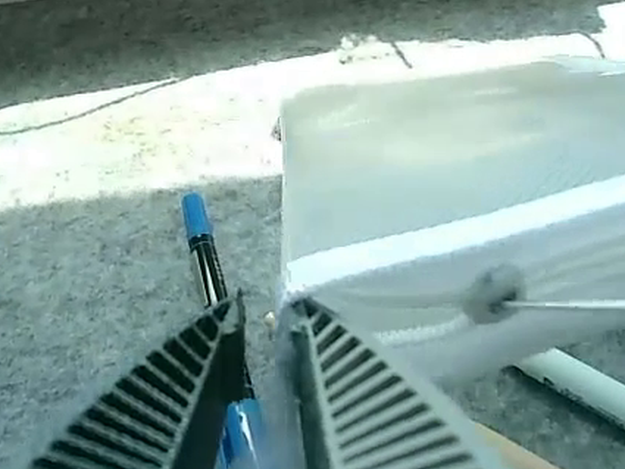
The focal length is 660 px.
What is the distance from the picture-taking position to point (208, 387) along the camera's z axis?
0.356 ft

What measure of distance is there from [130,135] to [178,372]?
233 mm

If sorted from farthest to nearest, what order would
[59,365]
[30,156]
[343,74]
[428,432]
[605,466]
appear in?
[343,74]
[30,156]
[59,365]
[605,466]
[428,432]

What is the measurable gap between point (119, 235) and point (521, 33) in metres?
0.234

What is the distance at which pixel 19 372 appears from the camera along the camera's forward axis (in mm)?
234

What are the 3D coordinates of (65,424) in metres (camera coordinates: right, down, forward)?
(-0.035, 0.027, 0.092)

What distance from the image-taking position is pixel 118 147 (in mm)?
313

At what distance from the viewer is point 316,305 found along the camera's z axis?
0.385 ft

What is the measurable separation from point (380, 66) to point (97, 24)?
0.573 feet

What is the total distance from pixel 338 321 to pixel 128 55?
299 mm

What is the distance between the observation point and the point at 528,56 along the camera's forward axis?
34.3 centimetres

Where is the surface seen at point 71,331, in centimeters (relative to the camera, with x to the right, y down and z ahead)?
(-9.0, 3.6, 24.4)

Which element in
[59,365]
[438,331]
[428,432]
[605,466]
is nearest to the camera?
[428,432]

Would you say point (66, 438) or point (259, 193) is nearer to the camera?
point (66, 438)

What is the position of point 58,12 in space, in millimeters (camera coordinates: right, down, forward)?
(-158, -138, 401)

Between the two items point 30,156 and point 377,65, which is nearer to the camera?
point 30,156

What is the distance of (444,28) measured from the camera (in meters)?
0.365

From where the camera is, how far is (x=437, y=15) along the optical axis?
0.374 meters

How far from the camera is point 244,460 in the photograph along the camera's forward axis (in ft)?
0.662

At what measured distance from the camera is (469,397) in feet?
0.723

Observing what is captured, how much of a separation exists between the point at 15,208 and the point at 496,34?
258mm

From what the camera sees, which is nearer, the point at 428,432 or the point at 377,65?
the point at 428,432

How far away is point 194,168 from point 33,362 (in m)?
0.111
